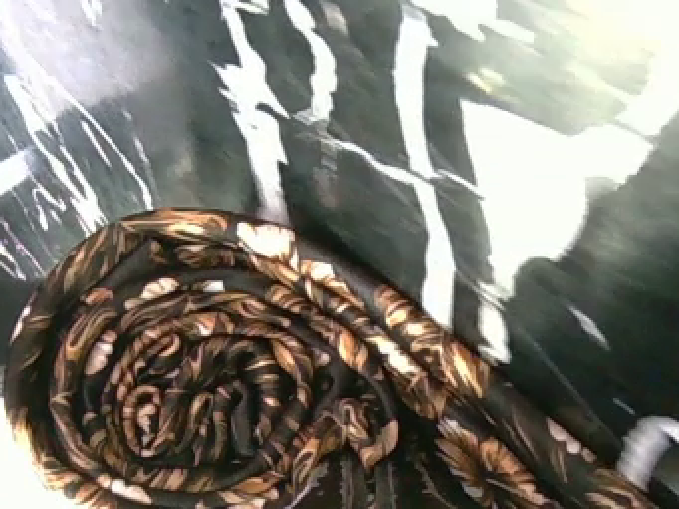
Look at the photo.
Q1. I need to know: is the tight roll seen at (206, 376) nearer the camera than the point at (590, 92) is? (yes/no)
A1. No.

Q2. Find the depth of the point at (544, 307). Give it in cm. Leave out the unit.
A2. 9.1

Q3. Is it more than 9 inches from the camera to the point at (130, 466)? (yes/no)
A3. No.

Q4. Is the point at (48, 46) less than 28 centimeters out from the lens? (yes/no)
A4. Yes.

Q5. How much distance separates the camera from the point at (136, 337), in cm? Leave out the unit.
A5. 13.0

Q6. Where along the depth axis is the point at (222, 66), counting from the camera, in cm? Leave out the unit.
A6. 11.5

